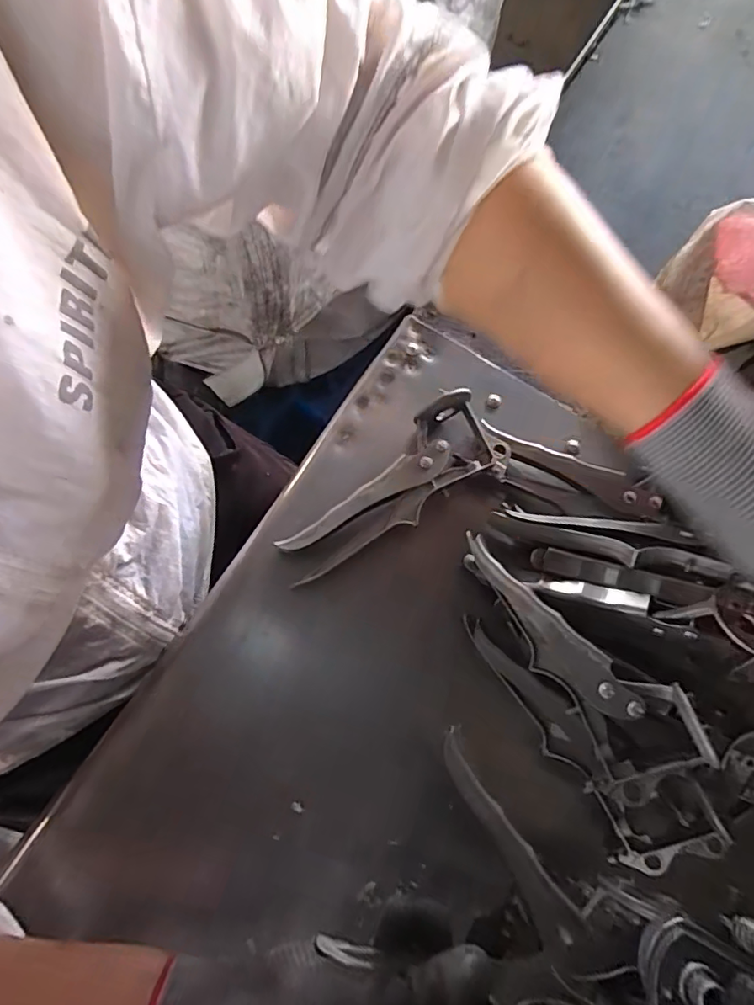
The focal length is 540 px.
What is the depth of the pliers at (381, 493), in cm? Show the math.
Opposite edges: (276, 547), (482, 429)
Actual size across the line of sight ≈ 16.3 cm
Size in the image = √((482 - 276)² + (547 - 429)²) = 237 px
Distance from the camera = focal length × actual size / size in the image = 540 × 16.3 / 237 = 37.1 cm
